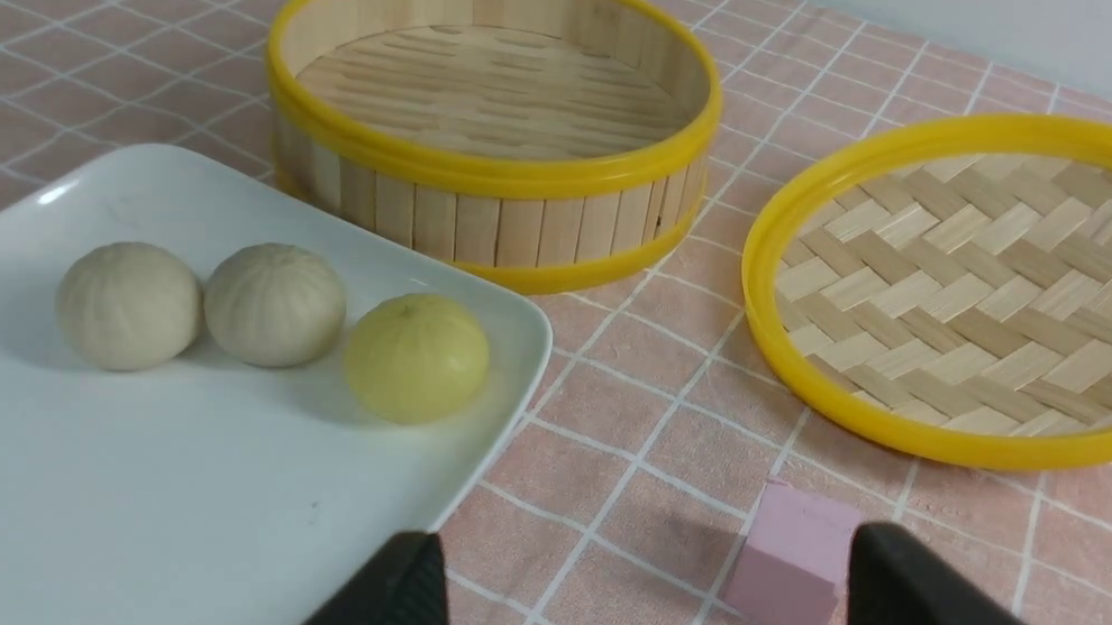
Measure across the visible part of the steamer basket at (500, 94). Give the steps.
Actual size ≈ 22.4 cm
Opposite edges: (275, 23), (702, 193)
Size in pixels = √((702 - 275)² + (193 - 23)²) = 460 px
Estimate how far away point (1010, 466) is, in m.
0.387
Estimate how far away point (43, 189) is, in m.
0.444
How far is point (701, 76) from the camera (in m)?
0.534
